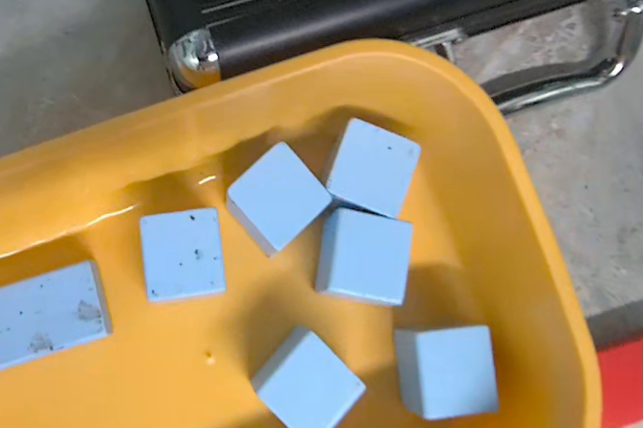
Quick one: is the blue cube at (280, 199) under 2 inches wide? Write 1 for yes and 0 for no. -> 1
Not the pixel distance, the real one: how far is the blue building block at (446, 359) from the blue cube at (280, 199)? -> Around 3.3 inches, point to point.
How far off is the blue building block at (446, 359) from whoever took this picture? -> Its depth is about 9.7 inches.
